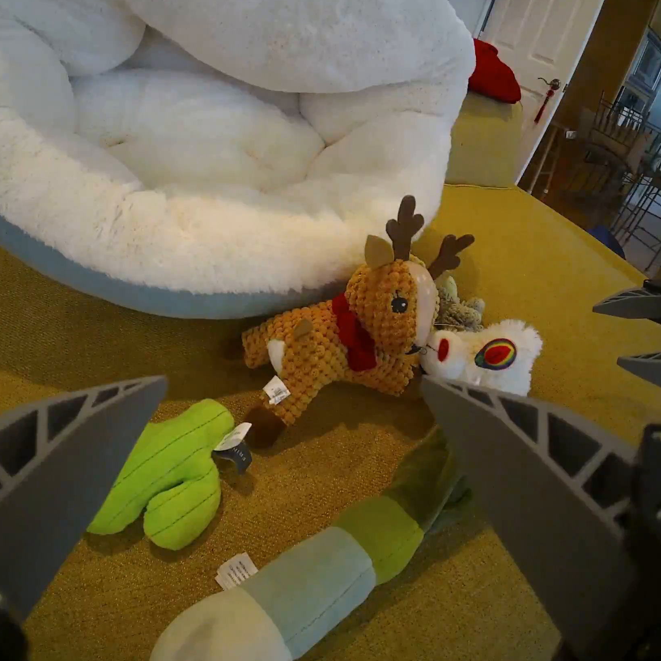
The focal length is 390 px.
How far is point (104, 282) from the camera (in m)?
0.252
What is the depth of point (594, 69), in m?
2.548
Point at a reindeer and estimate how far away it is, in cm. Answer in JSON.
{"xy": [364, 336], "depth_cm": 28.2}
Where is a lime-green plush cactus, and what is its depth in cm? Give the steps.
Pixel: (169, 476)
Edges: (145, 532), (217, 402)
Span in the image = sqrt((217 - 145)^2 + (532 - 402)^2) = 149 px
Real span ≈ 8.6 cm
Depth = focal length * real span / span in the image = 390 * 8.6 / 149 = 22.5 cm
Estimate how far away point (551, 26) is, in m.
2.065
